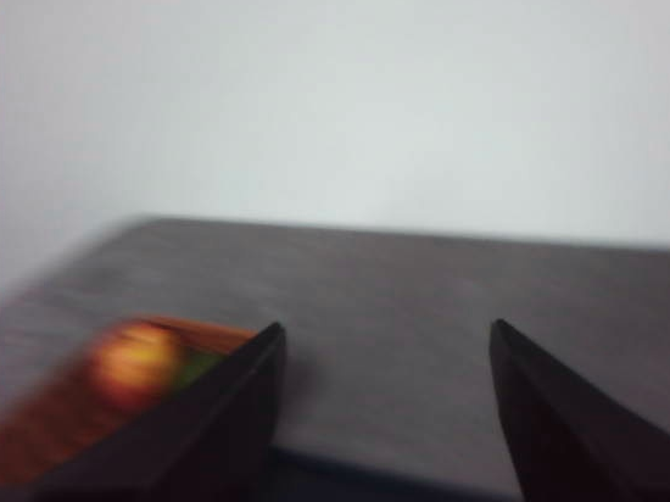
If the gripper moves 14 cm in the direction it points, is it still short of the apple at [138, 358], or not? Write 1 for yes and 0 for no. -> 1
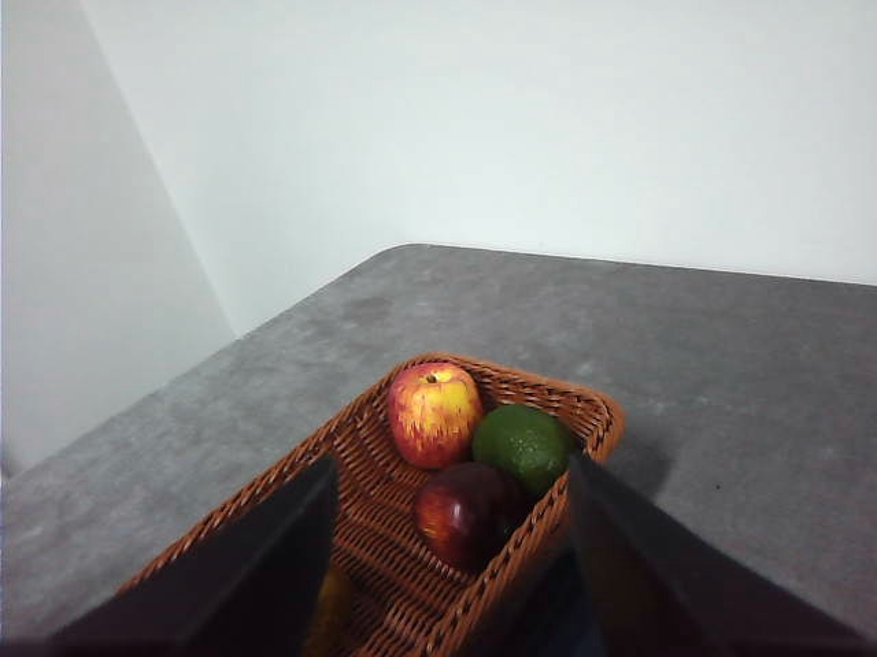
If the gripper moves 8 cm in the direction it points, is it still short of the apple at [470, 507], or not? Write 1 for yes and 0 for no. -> 1
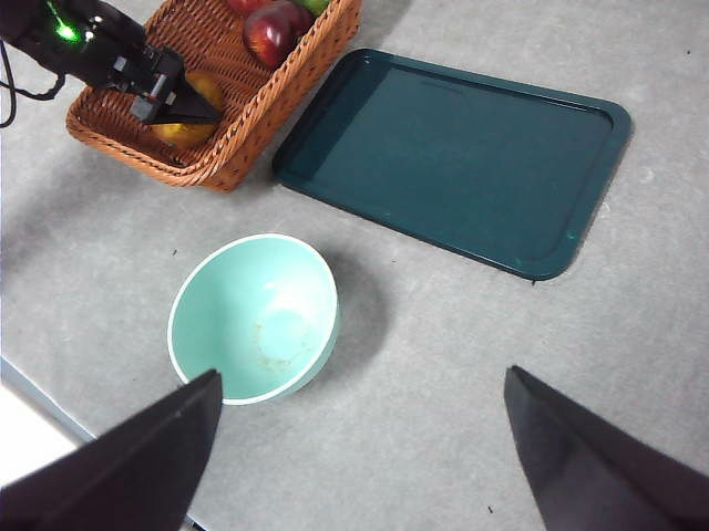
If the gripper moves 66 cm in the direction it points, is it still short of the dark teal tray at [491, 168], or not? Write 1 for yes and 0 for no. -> 0
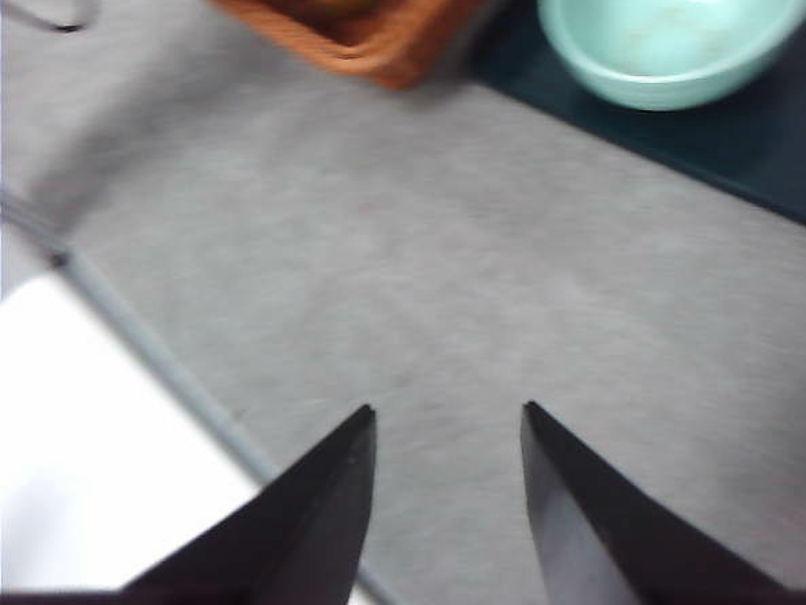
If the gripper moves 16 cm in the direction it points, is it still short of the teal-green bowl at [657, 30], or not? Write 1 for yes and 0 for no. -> 1
